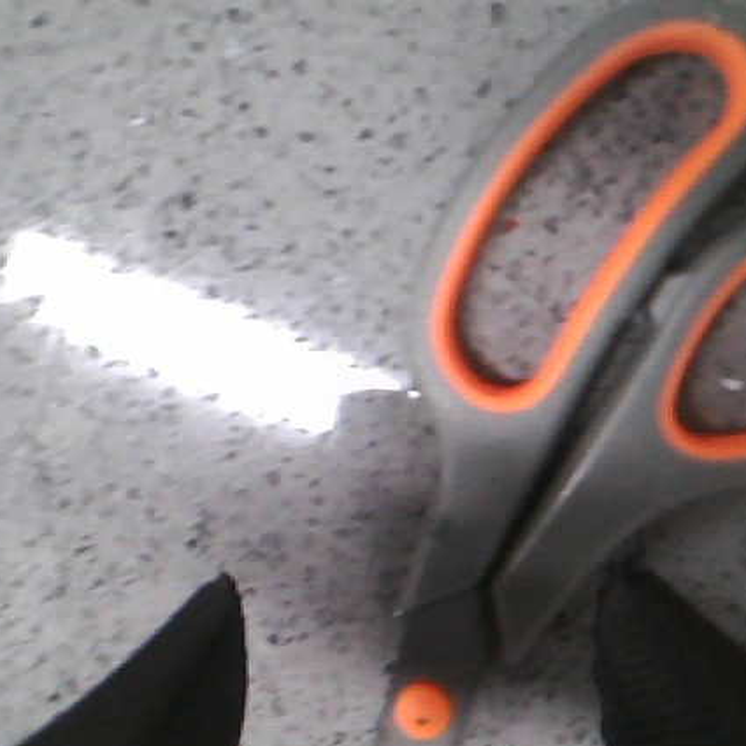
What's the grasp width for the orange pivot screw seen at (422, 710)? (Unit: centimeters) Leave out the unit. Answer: 1.1
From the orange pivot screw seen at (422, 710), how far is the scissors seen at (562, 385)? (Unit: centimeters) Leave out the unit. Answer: 6.0
